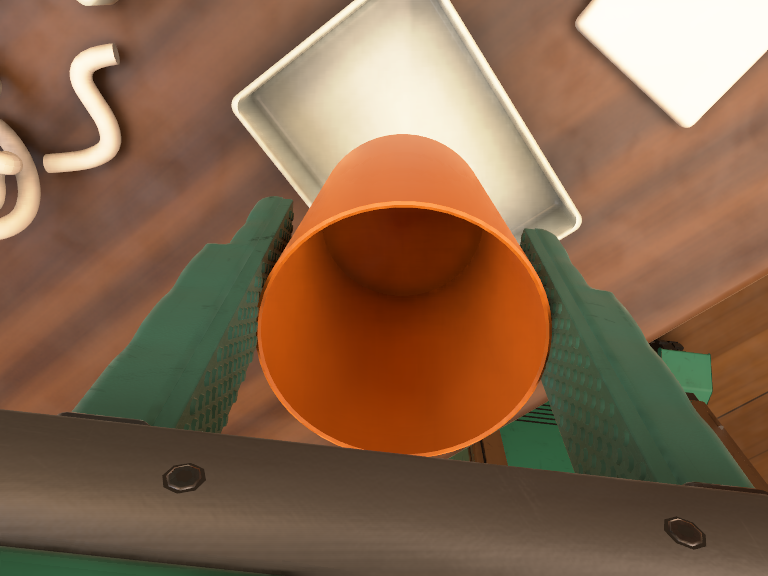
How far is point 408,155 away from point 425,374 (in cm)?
7.2

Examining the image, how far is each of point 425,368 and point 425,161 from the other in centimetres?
6.9

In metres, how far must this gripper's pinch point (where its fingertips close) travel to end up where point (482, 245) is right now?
0.044

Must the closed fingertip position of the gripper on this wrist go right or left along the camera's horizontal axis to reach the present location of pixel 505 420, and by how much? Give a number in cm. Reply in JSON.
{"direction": "right", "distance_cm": 2.6}

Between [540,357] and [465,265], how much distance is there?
9.1 centimetres

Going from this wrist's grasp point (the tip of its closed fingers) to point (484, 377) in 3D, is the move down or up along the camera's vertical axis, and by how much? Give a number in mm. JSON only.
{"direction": "down", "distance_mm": 41}

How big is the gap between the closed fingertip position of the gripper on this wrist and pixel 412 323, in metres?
0.039

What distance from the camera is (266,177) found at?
1.091 ft

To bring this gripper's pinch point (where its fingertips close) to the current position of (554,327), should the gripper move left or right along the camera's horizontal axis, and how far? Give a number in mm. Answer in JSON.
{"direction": "right", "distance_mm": 36}

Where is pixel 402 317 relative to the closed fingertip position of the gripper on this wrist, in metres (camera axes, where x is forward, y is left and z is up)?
(0.032, 0.000, -0.025)

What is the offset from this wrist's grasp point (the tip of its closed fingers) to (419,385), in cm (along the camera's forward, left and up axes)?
(-0.6, -0.5, -4.6)

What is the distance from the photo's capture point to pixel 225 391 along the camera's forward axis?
0.417ft

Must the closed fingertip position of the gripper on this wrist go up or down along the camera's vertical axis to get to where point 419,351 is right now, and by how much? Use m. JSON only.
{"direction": "down", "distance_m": 0.036}

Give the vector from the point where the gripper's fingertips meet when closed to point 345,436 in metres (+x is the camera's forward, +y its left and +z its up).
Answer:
(-0.031, 0.018, -0.056)

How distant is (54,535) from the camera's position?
62 millimetres

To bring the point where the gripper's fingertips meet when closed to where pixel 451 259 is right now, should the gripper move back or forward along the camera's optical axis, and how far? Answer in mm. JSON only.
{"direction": "forward", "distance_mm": 40}

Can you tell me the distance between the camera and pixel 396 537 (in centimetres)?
6.7

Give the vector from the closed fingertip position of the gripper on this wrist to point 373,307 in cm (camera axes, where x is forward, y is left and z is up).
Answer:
(3.5, 1.1, -2.1)

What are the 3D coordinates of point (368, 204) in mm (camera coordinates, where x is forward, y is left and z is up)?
(144, 4, 19)

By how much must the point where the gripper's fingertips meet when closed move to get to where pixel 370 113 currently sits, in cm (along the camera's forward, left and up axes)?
(10.6, 1.4, 7.4)
